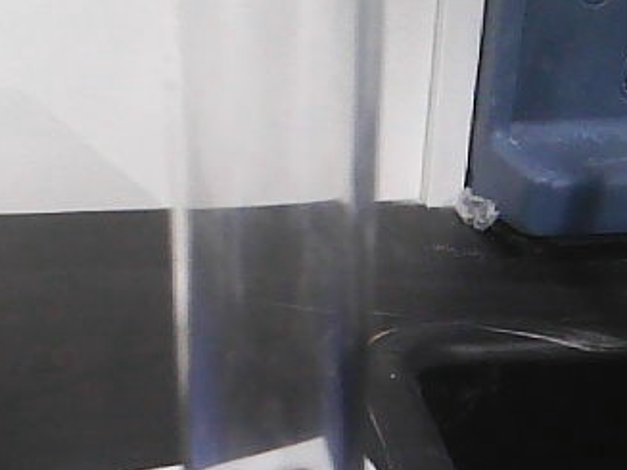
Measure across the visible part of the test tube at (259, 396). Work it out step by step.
True size ≈ 1.8 cm
Edge pixels: (181, 396), (362, 397)
Size in pixels = √((362 - 181)² + (397 - 396)²) = 181 px
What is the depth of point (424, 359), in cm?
44.1
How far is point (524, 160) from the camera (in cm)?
54.2
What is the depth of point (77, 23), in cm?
56.1
